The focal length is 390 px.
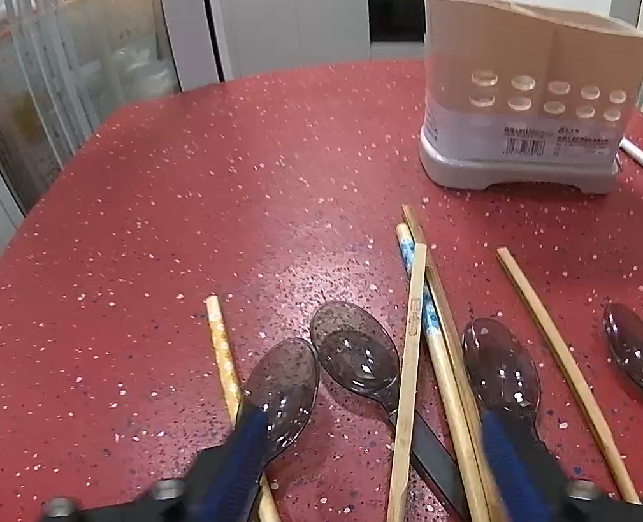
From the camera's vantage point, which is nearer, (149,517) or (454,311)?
(149,517)

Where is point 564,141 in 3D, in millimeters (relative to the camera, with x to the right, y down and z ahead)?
(160, -87, 223)

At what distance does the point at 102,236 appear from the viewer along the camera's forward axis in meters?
0.290

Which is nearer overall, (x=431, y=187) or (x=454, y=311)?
(x=454, y=311)

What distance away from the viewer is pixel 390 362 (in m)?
0.167

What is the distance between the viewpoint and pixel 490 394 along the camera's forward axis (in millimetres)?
147

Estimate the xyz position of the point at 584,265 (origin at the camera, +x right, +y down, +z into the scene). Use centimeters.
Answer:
(15.8, -0.1, 20.1)

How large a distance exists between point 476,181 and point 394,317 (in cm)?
12.6

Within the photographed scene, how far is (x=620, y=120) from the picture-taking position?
20.5 centimetres

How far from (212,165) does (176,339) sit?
0.187 metres

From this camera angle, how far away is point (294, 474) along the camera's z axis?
0.468ft

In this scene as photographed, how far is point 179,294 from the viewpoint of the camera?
226mm

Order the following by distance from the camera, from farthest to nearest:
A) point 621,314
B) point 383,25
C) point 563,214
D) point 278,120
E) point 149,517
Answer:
point 383,25 > point 278,120 > point 563,214 > point 621,314 > point 149,517

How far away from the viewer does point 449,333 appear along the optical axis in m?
0.173

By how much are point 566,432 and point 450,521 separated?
65 millimetres

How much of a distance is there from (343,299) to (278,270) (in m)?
0.045

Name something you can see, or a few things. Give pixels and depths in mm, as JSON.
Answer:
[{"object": "red speckled table", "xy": [242, 205], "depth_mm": 283}, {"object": "beige two-compartment utensil holder", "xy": [530, 96], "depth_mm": 205}]

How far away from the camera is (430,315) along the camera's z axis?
0.181 metres
